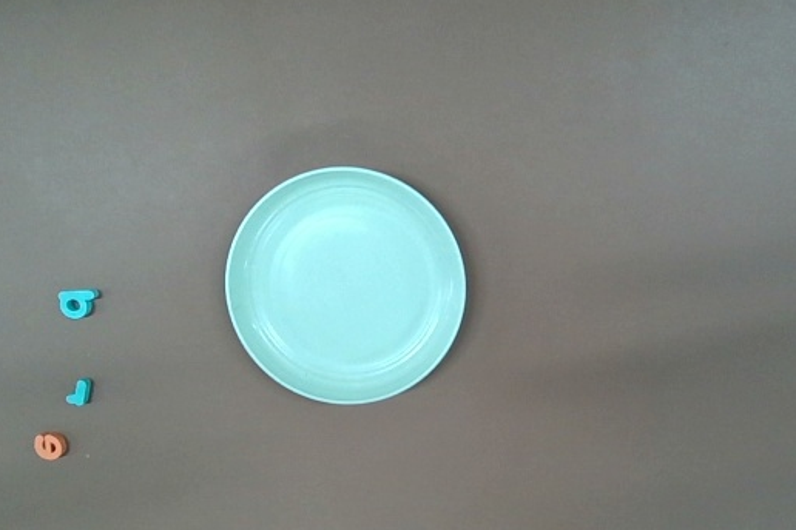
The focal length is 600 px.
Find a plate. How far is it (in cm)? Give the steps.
Pixel: (346, 270)
Edges: (225, 285), (465, 285)
Span in the image = 465 − 225 = 240 px
Real span ≈ 19.8 cm
Distance from the camera = focal length × real span / span in the image = 600 × 19.8 / 240 = 49.5 cm
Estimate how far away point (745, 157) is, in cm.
48.5
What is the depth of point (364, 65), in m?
0.475
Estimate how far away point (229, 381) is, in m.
0.541
